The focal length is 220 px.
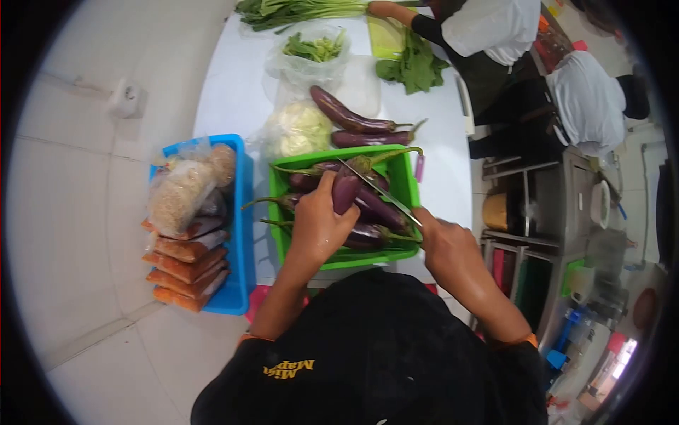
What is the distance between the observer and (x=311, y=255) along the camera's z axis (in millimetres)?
299

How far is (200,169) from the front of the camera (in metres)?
0.347

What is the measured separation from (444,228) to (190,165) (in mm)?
456

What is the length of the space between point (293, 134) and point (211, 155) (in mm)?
180

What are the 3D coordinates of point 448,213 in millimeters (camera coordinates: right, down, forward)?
(279, -2, 525)

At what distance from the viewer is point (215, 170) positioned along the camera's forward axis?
14.70 inches

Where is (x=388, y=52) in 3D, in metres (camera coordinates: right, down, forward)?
(0.142, -0.494, 0.519)

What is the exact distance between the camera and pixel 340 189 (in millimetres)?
308

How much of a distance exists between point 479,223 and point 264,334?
1603mm

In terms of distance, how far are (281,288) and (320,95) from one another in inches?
16.89

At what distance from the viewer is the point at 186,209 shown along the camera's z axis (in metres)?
0.323

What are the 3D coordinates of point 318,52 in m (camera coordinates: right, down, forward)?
(-0.061, -0.431, 0.463)

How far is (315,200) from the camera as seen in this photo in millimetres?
307

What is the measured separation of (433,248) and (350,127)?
1.101ft

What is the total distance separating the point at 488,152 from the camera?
1402mm

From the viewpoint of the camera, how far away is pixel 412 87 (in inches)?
20.64

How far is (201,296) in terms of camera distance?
0.387 meters

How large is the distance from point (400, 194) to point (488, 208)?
1.272 m
